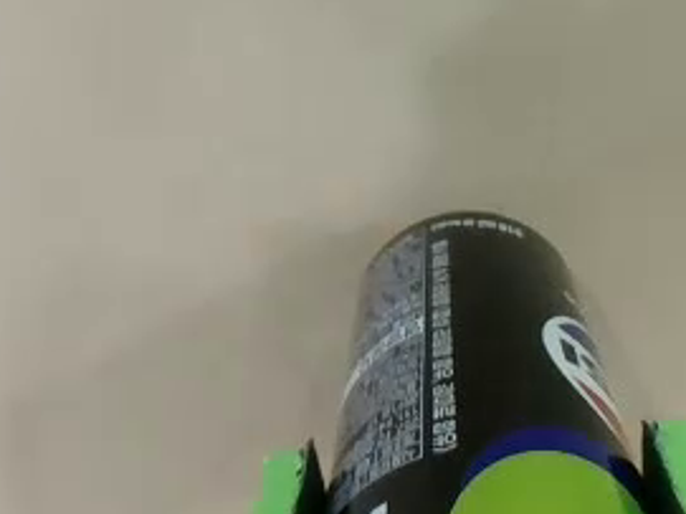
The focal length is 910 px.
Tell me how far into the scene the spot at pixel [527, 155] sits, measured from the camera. About 23.8 cm
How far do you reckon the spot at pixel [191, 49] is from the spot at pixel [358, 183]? About 5.8 cm
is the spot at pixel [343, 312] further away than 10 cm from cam Yes
